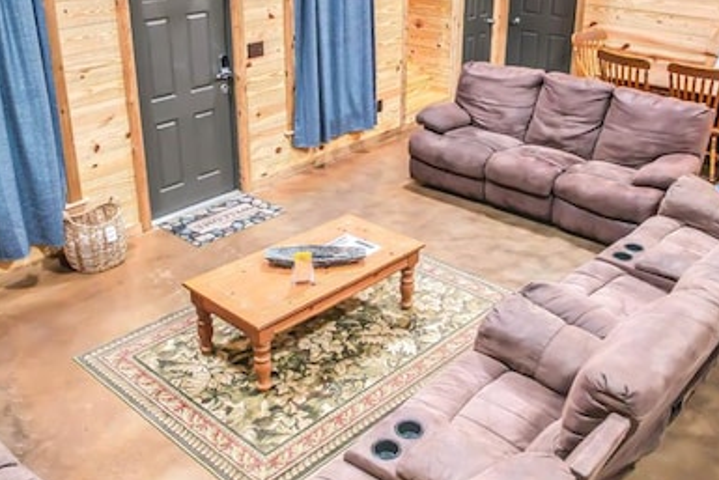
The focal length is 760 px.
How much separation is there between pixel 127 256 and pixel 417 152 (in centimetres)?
224

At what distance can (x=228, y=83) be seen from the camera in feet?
17.7

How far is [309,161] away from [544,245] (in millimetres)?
2143

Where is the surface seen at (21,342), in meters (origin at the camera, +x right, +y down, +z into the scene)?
(-1.75, 0.53, 4.02)

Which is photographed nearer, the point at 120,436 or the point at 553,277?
the point at 120,436

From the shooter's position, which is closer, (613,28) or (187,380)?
(187,380)

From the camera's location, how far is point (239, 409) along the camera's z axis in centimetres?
350

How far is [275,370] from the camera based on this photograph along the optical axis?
3.74 meters

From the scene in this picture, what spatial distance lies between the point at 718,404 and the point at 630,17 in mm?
4416

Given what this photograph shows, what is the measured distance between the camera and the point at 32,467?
3.22 meters

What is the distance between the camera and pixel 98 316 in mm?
4251

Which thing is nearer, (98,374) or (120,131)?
(98,374)

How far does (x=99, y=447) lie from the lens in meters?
3.32

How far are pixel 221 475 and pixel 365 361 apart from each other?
3.14 feet

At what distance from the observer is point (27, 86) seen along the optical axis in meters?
4.14

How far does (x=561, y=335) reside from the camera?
2.98 metres

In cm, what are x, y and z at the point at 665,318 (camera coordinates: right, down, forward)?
(102, 26, 255)

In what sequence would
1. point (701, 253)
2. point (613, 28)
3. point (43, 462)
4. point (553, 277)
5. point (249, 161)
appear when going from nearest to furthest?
point (43, 462) → point (701, 253) → point (553, 277) → point (249, 161) → point (613, 28)

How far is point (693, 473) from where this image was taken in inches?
123

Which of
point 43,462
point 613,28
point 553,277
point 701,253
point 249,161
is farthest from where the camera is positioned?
point 613,28

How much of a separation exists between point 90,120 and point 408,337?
2.33 m

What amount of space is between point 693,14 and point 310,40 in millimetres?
3361

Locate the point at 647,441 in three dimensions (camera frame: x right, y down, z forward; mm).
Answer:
(1118, 780, 3016)
